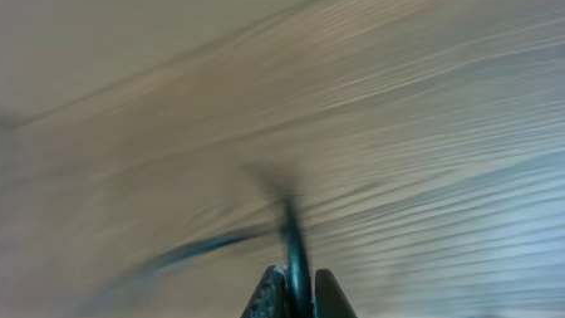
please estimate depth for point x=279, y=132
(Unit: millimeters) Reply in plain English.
Relative to the camera, point x=279, y=132 sits at a depth of 498 millimeters.
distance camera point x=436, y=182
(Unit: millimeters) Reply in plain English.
In this image, the depth of point x=436, y=182 is roughly 372 millimeters.
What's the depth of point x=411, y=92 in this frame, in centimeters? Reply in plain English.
Point x=411, y=92 sits 41.0 centimeters from the camera.
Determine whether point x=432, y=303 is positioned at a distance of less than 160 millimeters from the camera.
No.
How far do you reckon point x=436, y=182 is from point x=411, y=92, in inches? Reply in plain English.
The Euclidean distance from point x=436, y=182 to point x=411, y=92 measures 3.9 inches.
